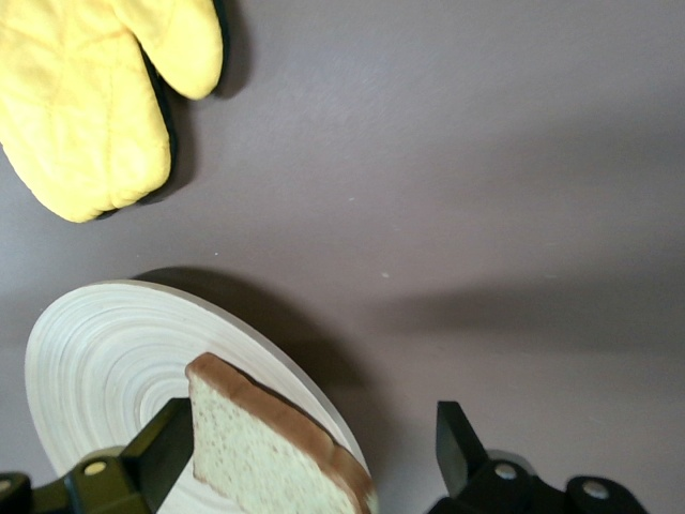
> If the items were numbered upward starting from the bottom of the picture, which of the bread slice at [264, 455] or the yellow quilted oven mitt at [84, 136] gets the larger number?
the yellow quilted oven mitt
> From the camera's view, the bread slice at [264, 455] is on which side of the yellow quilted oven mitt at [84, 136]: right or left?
right
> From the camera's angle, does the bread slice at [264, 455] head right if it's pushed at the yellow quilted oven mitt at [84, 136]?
no
